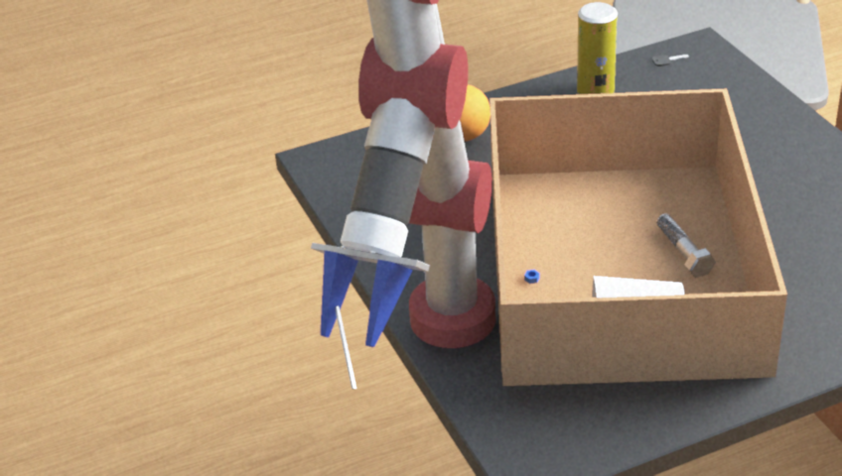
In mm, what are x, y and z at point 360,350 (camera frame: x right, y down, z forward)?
(-125, 235, 2987)

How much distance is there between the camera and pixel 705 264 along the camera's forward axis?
5.564 feet

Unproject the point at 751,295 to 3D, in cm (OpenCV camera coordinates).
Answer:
(34.7, 6.0, 150.1)

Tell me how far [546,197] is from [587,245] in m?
0.110

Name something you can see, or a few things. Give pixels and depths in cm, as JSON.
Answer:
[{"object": "bolt", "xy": [686, 247], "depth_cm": 171.6}]

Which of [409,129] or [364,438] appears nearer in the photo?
[409,129]

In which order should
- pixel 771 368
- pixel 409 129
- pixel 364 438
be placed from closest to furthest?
pixel 409 129 < pixel 771 368 < pixel 364 438

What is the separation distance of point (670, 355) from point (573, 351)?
0.106 metres

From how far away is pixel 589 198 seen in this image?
1.840m

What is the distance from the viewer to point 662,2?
3139mm

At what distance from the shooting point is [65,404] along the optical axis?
9.542ft

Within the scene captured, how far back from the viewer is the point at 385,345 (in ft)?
9.826

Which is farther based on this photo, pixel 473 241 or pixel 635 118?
pixel 635 118

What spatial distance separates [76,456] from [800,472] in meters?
1.385

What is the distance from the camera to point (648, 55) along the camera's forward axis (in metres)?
2.113

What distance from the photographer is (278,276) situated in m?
3.193

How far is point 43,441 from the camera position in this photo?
2828 millimetres

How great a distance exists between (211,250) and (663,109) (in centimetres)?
166.5
